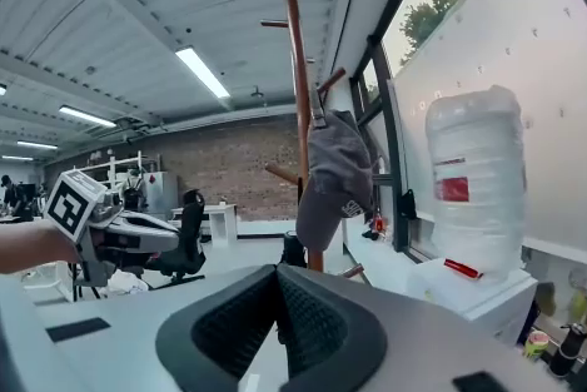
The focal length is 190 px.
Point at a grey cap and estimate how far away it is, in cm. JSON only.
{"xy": [337, 192], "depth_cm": 29.1}
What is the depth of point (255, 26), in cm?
184.0
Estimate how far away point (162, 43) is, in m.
1.601
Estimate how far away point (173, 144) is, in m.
4.156
